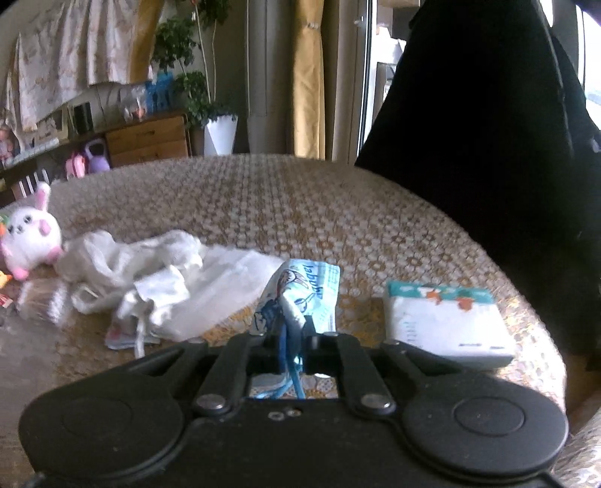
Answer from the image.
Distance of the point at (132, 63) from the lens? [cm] That's 123.2 cm.
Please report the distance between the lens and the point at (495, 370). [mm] The point at (495, 370) sits about 181 mm away.
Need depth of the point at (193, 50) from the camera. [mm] The depth is 1294 mm.
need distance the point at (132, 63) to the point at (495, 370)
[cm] Estimated: 207.7 cm.
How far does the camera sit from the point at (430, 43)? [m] About 0.441 m.
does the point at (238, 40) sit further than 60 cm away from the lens yes
